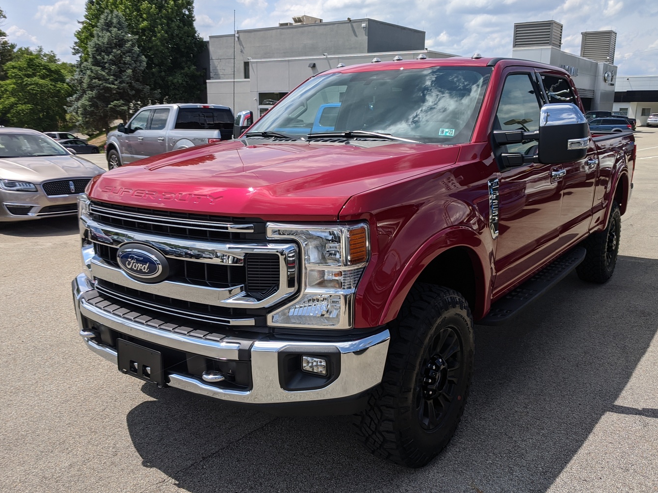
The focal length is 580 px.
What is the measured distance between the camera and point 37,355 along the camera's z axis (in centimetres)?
424

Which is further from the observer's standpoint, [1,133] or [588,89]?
[588,89]

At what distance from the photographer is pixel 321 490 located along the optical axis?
2.71 meters

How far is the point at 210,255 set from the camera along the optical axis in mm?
2445

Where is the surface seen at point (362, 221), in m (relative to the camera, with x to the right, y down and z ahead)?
(0.14, -0.10, 2.36)

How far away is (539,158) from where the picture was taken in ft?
11.0

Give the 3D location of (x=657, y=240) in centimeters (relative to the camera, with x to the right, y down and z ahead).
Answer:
(469, -9, 828)

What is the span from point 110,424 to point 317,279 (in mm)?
1755

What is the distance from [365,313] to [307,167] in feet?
2.63

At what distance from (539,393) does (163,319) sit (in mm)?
2381

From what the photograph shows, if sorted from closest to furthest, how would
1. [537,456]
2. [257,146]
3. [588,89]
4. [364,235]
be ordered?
1. [364,235]
2. [537,456]
3. [257,146]
4. [588,89]

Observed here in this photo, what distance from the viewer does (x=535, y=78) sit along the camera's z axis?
170 inches

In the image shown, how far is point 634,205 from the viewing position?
1124 cm

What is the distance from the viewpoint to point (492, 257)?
3285mm

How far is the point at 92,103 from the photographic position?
36910mm

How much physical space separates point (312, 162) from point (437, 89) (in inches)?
48.1

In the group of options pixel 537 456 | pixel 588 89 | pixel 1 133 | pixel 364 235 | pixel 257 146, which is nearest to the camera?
pixel 364 235

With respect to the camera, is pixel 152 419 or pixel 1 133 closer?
pixel 152 419

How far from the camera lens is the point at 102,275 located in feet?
9.79

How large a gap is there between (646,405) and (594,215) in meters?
2.23

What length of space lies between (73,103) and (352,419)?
40459 millimetres

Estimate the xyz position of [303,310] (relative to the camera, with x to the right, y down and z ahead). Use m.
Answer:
(-0.10, 0.26, 2.37)

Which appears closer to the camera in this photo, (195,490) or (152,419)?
(195,490)
